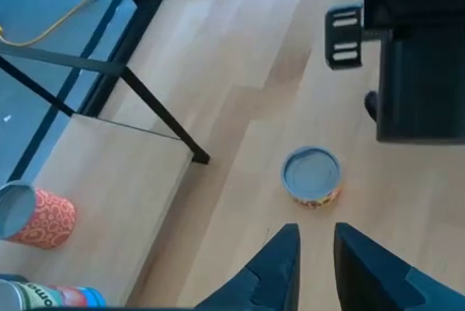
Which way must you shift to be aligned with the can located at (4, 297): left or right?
Left.
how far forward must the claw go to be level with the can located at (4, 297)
0.129m.
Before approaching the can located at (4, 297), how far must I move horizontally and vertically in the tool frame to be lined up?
0.234m to the left, then 0.129m down.
